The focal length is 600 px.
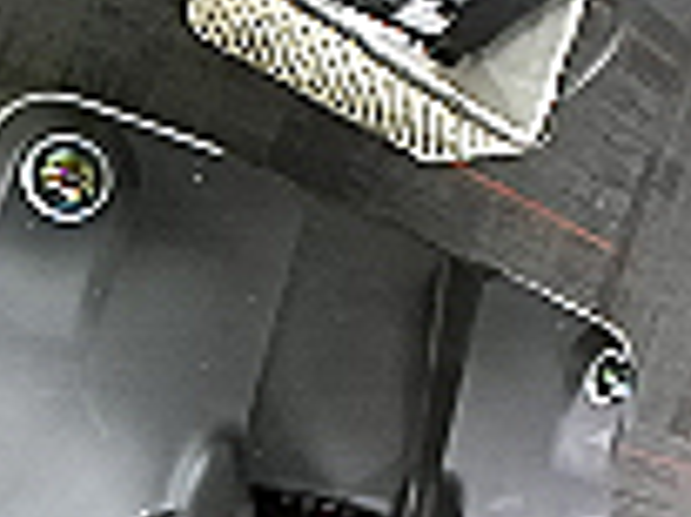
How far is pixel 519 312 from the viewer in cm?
58.8

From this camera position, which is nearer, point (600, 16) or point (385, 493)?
point (385, 493)

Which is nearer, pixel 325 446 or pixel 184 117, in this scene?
pixel 325 446

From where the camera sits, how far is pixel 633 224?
1.078 meters

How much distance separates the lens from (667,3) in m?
1.069

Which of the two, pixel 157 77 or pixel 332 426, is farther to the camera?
pixel 157 77

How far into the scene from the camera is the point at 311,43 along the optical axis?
61.3 cm

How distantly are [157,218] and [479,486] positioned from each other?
0.373 m

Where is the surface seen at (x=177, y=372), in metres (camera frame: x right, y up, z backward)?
(-0.118, -0.080, -0.409)

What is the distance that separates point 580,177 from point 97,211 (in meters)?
0.822

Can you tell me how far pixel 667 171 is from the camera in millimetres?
1106

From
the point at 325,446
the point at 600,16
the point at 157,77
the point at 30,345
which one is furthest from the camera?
the point at 600,16

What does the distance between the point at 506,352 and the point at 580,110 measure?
1.841 ft

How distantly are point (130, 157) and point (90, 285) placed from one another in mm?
91

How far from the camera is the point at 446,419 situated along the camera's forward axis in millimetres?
548

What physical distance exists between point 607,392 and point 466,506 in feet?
0.631

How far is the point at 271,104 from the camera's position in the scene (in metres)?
0.734

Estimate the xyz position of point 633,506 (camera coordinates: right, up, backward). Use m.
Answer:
(0.516, -0.451, -1.147)

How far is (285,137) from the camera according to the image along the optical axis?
2.448 feet

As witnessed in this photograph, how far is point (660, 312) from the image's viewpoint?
44.60 inches

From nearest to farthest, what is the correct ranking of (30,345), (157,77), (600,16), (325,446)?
(30,345), (325,446), (157,77), (600,16)

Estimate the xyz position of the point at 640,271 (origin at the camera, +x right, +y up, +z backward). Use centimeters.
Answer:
(49.4, -2.5, -109.7)

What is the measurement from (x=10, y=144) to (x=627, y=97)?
96.7 centimetres
